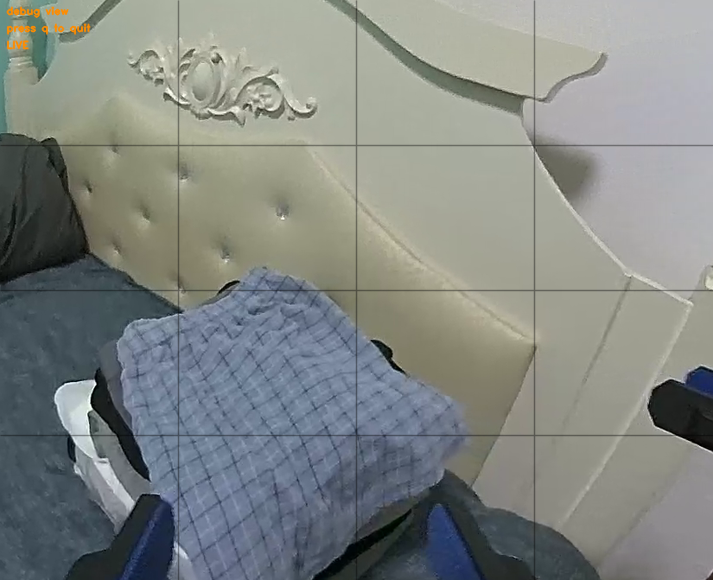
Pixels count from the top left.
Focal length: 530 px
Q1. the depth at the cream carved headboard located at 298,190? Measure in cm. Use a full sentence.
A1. The photo places the cream carved headboard located at 298,190 at a depth of 64.3 cm.

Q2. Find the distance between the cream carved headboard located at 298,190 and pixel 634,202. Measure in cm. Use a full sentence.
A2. As the crow flies, the cream carved headboard located at 298,190 to pixel 634,202 is 39.5 cm.

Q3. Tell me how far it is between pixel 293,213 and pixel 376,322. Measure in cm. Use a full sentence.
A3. The Euclidean distance from pixel 293,213 to pixel 376,322 measures 17.1 cm.

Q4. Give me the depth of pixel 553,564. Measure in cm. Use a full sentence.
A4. The distance from the camera to pixel 553,564 is 52.6 cm.

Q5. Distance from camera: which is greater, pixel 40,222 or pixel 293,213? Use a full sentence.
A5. Comparing pixel 40,222 with pixel 293,213, the object at greater depth is pixel 40,222.

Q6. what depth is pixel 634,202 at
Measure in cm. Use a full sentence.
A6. From the viewpoint of this photo, pixel 634,202 is 52.3 cm away.

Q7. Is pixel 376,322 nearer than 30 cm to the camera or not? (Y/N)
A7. N.

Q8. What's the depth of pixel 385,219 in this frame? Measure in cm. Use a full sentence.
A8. Looking through the camera, pixel 385,219 is about 59.6 cm away.

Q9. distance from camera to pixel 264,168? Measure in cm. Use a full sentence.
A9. The photo places pixel 264,168 at a depth of 66.5 cm.

